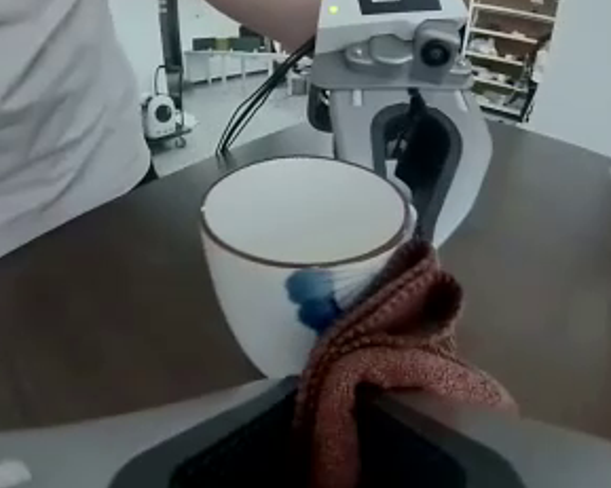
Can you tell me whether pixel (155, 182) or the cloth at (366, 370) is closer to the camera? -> The cloth at (366, 370).
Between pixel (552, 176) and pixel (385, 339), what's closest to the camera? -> Pixel (385, 339).
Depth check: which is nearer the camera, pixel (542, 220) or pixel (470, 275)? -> Pixel (470, 275).
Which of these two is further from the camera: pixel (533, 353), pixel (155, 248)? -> Pixel (155, 248).
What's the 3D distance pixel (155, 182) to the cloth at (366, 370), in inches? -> About 12.7 inches.
